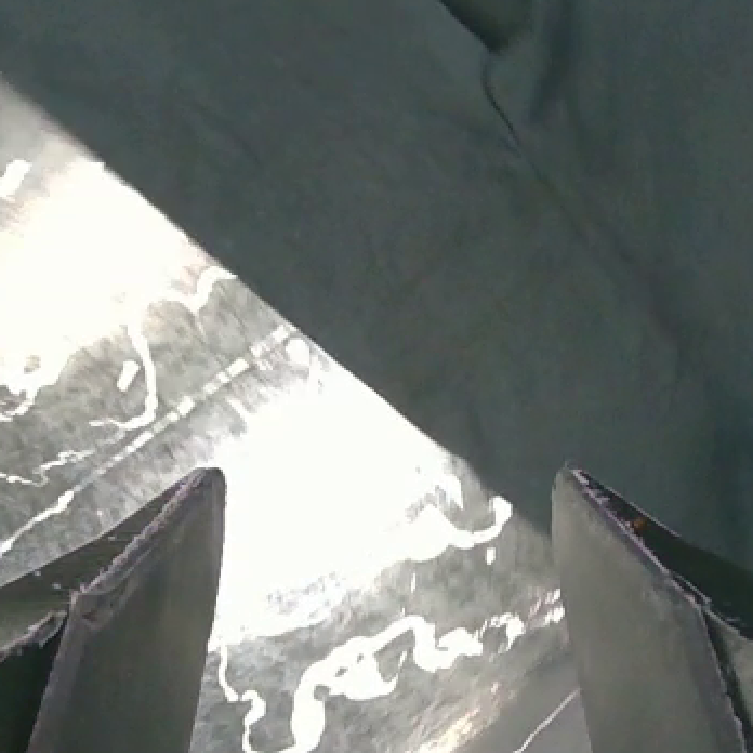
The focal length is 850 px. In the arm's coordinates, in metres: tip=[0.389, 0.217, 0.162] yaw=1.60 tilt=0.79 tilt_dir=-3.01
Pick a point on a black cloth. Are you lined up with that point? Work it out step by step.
Black cloth: pixel (725, 245)
Spot straight below the gripper: (436, 396)
Offset right in the picture ~ 0.096 m
Offset up in the picture ~ 0.051 m
Picture right, in the arm's axes = (cos(yaw), sin(yaw)) = (cos(1.60), sin(1.60)) = (-0.029, 1.000)
Picture up, in the arm's axes = (-sin(yaw), cos(yaw)) = (-1.000, -0.029)
Move = offset right * picture right + offset up * picture up = 0.096 * (-0.029, 1.000) + 0.051 * (-1.000, -0.029) = (-0.054, 0.095) m
Goal = tip + move = (0.389, 0.217) + (-0.054, 0.095) = (0.335, 0.312) m
Distance to move = sqrt((-0.054)**2 + 0.095**2) = 0.109 m
Lined up (within 0.02 m)? 0.109 >= 0.02, so no
